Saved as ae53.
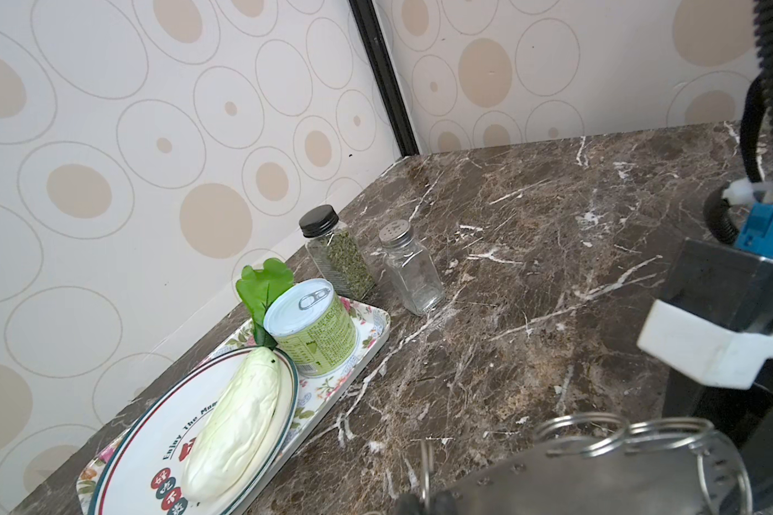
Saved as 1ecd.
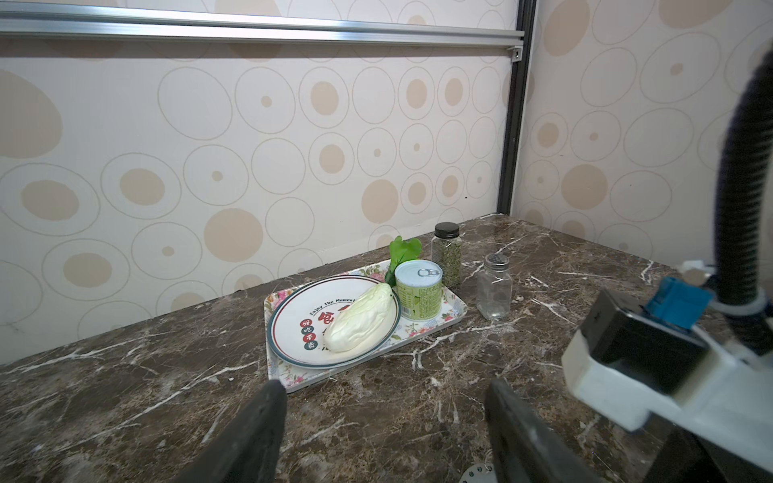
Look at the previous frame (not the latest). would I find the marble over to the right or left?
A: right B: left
A
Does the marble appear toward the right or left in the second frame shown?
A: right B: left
B
